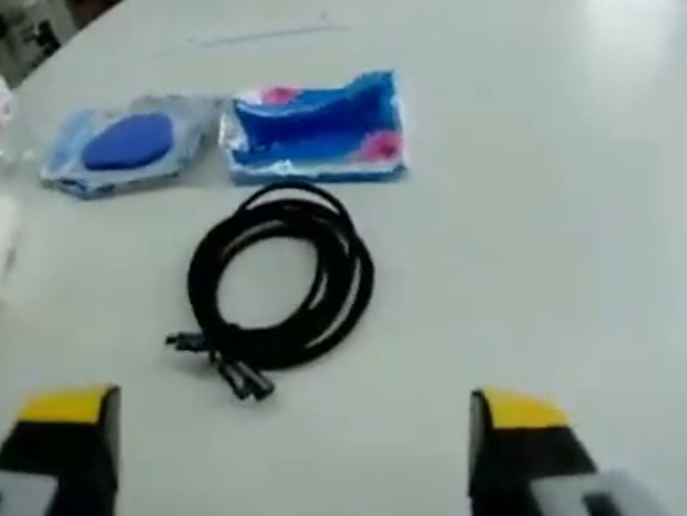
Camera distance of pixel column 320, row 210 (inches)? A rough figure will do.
approx. 10 inches
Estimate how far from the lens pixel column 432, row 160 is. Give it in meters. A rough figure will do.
approx. 0.27 meters
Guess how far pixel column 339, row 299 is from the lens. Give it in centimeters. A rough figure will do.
approx. 21 centimeters
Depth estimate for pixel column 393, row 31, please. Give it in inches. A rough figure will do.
approx. 16 inches
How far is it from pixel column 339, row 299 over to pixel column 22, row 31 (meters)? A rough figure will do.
approx. 5.62 meters
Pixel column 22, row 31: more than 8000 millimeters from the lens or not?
no
